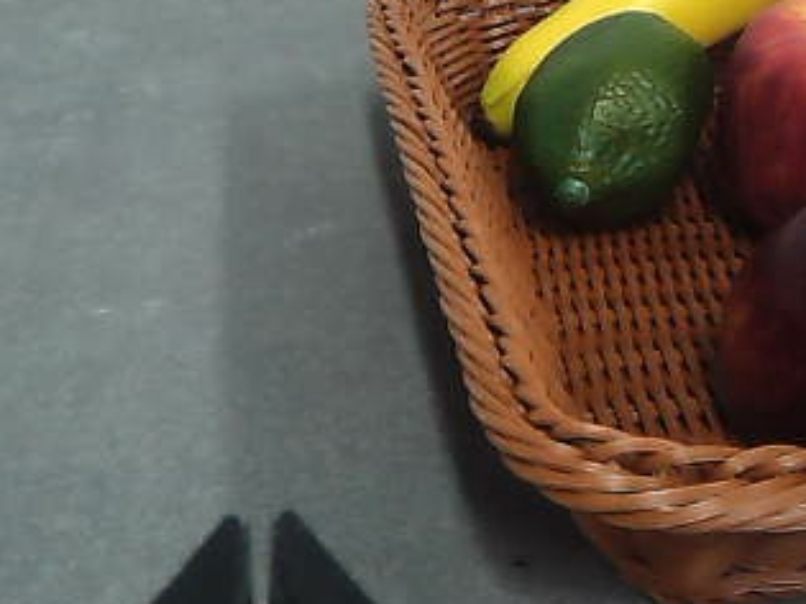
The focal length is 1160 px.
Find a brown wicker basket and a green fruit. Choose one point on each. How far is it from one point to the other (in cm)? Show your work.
Brown wicker basket: at (582, 331), depth ≈ 32.8 cm
Green fruit: at (615, 103), depth ≈ 34.0 cm
Offset in the image plane ≈ 6.7 cm
Depth offset = 34.0 - 32.8 = 1.2 cm
Straight-line distance = sqrt(offset in the image plane^2 + depth offset^2) = sqrt(6.7^2 + 1.2^2) = 6.8 cm
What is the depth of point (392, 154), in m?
0.448
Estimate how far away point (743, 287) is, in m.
0.261
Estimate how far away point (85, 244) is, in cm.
41.2
